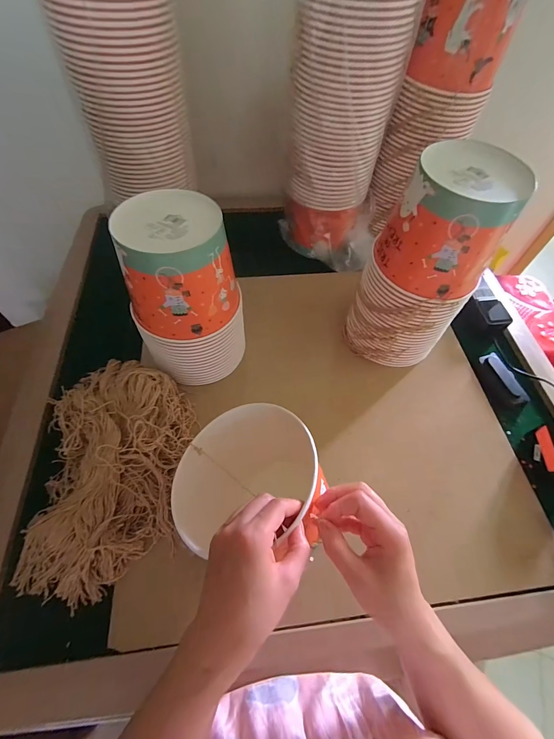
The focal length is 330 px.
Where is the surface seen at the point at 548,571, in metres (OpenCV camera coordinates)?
(0.360, 0.269, 0.432)

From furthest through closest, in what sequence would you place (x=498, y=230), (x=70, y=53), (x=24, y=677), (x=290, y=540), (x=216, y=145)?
(x=216, y=145) → (x=24, y=677) → (x=70, y=53) → (x=498, y=230) → (x=290, y=540)

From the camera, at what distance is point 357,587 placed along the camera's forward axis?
0.880 ft

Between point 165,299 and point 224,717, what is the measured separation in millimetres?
446

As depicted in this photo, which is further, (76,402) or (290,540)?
(76,402)

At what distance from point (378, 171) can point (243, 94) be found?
38.2 centimetres

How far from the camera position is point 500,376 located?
0.57 m

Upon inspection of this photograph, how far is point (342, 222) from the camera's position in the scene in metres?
0.66

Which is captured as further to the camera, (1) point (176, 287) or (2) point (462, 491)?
(2) point (462, 491)

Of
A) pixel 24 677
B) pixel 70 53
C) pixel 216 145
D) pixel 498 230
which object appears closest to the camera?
pixel 498 230

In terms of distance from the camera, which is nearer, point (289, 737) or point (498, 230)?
point (289, 737)

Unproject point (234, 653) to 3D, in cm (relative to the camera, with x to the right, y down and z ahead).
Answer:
(-3.0, 19.8, 22.7)

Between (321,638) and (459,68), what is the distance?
32.51 inches

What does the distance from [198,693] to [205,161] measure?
3.064 ft

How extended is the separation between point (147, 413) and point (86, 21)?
485 millimetres

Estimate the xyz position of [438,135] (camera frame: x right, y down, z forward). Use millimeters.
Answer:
(277, -402, 558)

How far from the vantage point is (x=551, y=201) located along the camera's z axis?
1094 millimetres

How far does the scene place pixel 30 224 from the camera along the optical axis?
98.6cm

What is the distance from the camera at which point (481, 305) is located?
63.0cm

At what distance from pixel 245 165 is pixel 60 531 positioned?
2.830 ft

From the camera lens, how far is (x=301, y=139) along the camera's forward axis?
0.54 m

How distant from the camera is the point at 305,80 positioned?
1.571ft

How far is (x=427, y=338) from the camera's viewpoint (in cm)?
51.4
